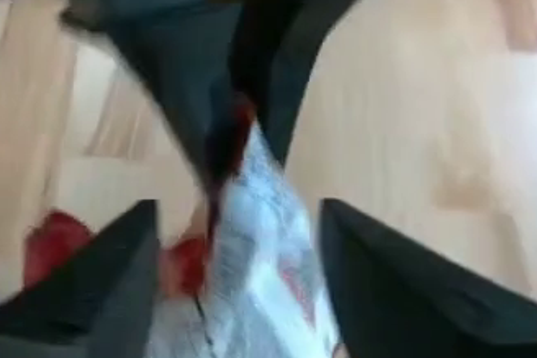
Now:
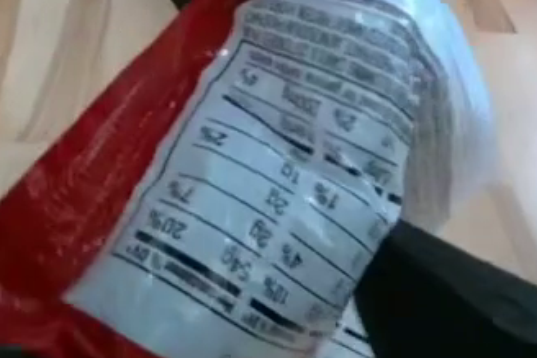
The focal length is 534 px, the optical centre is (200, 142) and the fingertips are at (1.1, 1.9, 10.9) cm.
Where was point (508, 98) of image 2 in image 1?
[527, 122]
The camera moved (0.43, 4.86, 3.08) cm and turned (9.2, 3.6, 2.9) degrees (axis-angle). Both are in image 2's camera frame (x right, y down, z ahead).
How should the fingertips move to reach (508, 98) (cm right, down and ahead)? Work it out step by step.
In image 1: (527, 122)
Lens distortion: small
Without the rotation = (527, 122) rotated by (-9.2, -3.6, -2.9) degrees = (485, 192)
Disparity in y = 192 - 98 = 94 px
Pixels from centre = 192 - 142 = 50 px
Depth = (focal length * move down - pixels from centre * move ahead) / disparity = (534 * 4.86 - 50 * 3.08) / 94 = (2595.24 - 154) / 94 = 2441.24 / 94 = 26.0 cm
Right of the camera: about 15.1 cm
Down from the camera: about -2.2 cm
Offset = (right, down, depth) - fingertips = (15.1, -2.2, 26.0) - (1.1, 1.9, 10.9) = (14.0, -4.1, 15.1) cm
If I closed now, would that point be between the fingertips? no
